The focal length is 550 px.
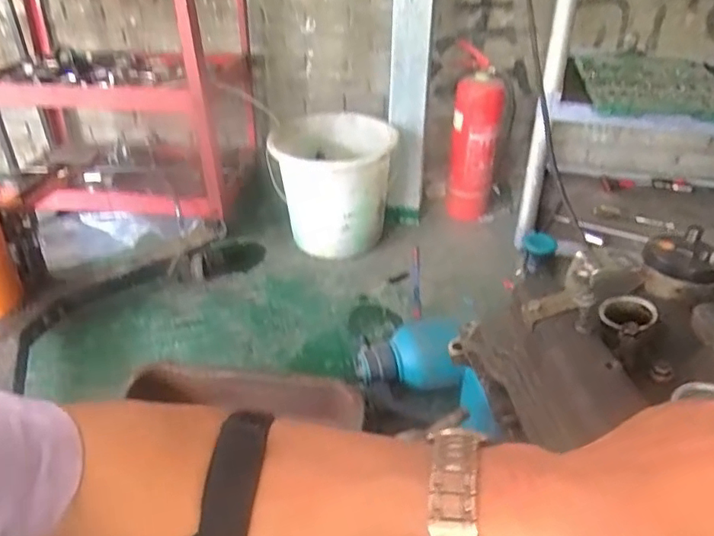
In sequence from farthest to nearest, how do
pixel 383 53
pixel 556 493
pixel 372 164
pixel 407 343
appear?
pixel 383 53, pixel 372 164, pixel 407 343, pixel 556 493

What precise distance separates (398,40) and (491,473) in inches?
50.91

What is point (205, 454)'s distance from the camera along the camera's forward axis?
0.829 ft

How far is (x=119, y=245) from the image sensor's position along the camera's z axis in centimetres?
151.7

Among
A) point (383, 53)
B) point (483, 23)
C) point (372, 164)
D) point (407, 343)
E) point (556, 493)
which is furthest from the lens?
point (383, 53)

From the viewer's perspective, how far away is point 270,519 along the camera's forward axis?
0.244 metres

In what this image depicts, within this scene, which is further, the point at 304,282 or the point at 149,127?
the point at 149,127

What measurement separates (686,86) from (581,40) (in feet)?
1.332

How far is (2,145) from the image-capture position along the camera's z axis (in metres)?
1.540

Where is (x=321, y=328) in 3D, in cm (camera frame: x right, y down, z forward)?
(-8.3, 13.8, 127.4)

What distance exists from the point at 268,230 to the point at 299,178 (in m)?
0.278

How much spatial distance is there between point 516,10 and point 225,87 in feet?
2.588

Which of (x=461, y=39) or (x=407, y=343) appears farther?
(x=461, y=39)

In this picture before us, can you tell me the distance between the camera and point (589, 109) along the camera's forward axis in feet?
3.650

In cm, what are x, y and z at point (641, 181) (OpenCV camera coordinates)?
(74.7, -22.8, 147.5)

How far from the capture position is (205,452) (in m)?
0.253

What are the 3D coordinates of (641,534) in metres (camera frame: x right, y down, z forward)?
(0.099, 0.093, 0.201)

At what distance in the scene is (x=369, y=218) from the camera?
54.17 inches

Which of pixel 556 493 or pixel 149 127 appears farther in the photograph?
pixel 149 127

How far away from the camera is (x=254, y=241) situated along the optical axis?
1546 mm

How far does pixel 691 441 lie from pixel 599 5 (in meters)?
1.463

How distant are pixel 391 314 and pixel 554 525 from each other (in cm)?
110.6

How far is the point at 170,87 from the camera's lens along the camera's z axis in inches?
50.45
